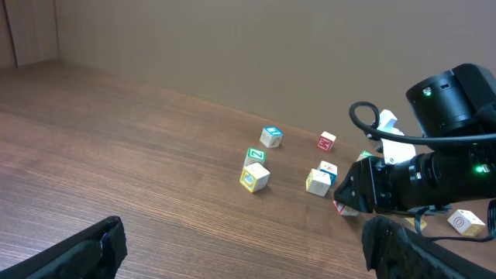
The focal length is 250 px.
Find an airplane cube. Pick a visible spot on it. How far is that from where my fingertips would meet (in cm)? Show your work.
Where the fingertips would meet: at (246, 229), depth: about 9.5 cm
Airplane cube: at (253, 178), depth: about 36.8 cm
Forward = object depth - fingertip depth = 36.8 - 9.5 = 27.3 cm
Right of the fingertips: about 0.8 cm
Down from the fingertips: about 2.2 cm
Total distance = sqrt(forward^2 + right^2 + down^2) = sqrt(27.3^2 + 0.8^2 + 2.2^2) = 27.4 cm
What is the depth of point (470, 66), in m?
0.233
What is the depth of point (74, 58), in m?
0.627
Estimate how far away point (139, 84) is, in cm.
60.7
